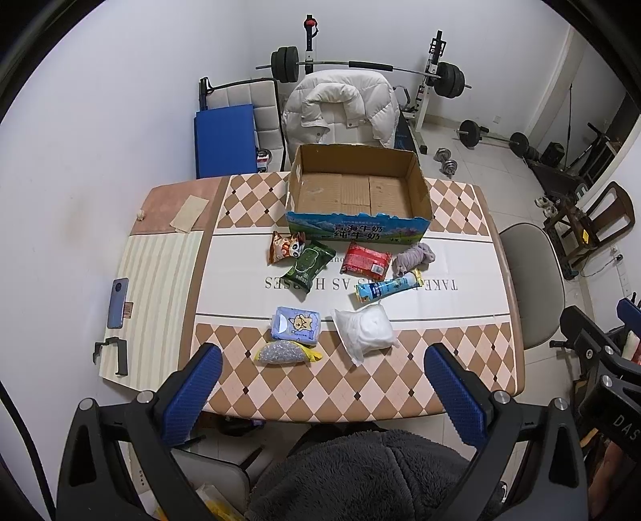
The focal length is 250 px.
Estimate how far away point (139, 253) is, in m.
0.57
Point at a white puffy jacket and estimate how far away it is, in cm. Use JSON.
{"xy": [341, 108], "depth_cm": 91.9}
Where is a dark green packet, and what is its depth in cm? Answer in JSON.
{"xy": [308, 266], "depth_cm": 52.3}
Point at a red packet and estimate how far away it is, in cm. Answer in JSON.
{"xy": [368, 259], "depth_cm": 54.4}
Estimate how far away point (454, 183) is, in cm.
67.0
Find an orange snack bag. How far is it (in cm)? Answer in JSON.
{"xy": [283, 247], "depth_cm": 53.9}
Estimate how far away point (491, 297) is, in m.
0.51
